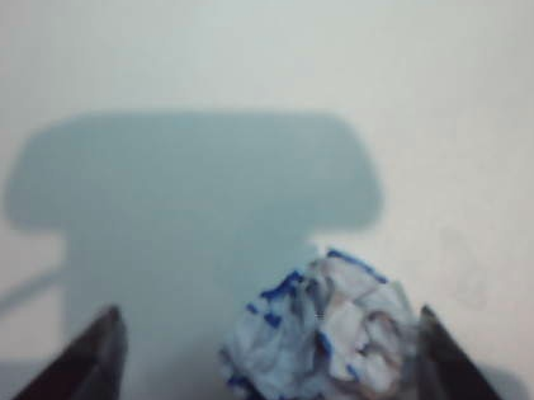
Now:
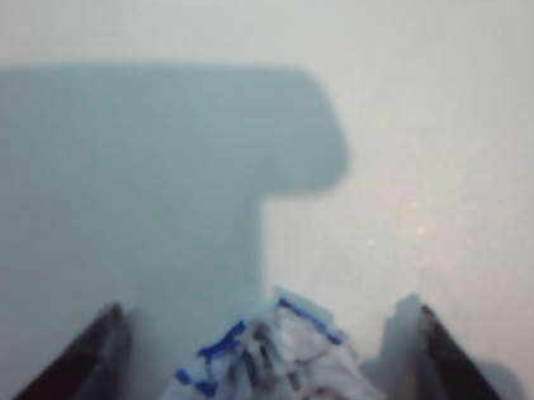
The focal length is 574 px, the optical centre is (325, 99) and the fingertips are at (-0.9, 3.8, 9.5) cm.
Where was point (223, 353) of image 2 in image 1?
[283, 295]
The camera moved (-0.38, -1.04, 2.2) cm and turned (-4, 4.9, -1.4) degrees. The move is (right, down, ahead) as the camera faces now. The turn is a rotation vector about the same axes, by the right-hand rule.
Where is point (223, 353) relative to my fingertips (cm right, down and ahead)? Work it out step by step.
In image 1: (283, 295)
Lens distortion: small
With the camera's turn undone = (283, 295) rotated by (4, -4.9, 1.4) degrees = (230, 251)
Parallax in y = 251 - 353 = -102 px
Pixels from centre = 251 - 99 = 152 px
Depth = (focal length · move down - pixels from centre · move ahead) / parallax = (574 · (-1.04) - 152 · 2.2) / (-102) = (-596.96 - 334.4) / (-102) = -931.36 / (-102) = 9.1 cm
Right of the camera = (x - centre x) · depth / focal length = (223 - 325) · 9.1 / 574 = -1.6 cm
Down from the camera = (y - centre y) · depth / focal length = (353 - 99) · 9.1 / 574 = 4.0 cm
From the fingertips = (right, down, depth) - fingertips = (-1.6, 4.0, 9.1) - (-0.9, 3.8, 9.5) = (-0.7, 0.2, -0.4) cm
Would the fingertips close on that exact spot? yes
